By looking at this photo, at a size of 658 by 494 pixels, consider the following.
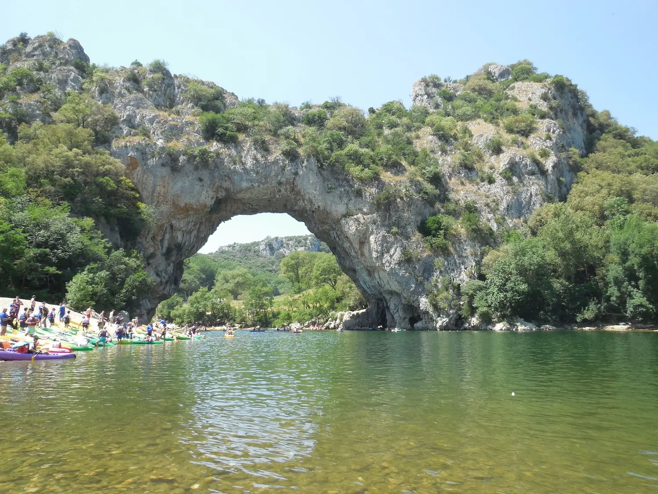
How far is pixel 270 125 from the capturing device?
48.2m

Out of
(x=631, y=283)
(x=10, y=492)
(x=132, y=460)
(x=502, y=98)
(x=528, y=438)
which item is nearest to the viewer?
(x=10, y=492)

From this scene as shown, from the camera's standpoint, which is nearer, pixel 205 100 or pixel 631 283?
pixel 631 283

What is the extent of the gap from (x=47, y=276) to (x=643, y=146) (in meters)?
73.0

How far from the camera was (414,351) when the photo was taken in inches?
796

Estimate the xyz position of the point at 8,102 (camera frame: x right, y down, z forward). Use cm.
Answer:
(-3115, -1403, 4016)

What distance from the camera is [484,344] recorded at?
23531 millimetres

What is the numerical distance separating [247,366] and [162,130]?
3581cm

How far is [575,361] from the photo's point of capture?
1548 centimetres

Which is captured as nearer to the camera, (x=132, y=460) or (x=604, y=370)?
(x=132, y=460)

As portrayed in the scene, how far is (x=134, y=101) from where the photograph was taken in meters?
44.8

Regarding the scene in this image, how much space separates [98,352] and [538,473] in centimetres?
1943

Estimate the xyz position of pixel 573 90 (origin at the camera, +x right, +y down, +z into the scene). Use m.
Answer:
(37.77, -24.15, 63.69)

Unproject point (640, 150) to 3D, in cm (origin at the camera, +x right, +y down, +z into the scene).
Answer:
(4194, -1300, 5566)

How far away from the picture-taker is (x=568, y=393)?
9.84 metres

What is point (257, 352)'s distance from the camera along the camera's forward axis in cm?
2144

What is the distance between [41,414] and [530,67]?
277 feet

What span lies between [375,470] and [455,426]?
2.48 meters

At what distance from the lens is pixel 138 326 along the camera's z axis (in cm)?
3509

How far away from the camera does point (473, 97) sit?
222 ft

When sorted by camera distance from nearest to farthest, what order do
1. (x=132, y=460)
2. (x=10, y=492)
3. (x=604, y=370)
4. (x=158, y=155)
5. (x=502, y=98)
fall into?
(x=10, y=492), (x=132, y=460), (x=604, y=370), (x=158, y=155), (x=502, y=98)

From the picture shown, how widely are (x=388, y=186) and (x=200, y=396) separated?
40.2m
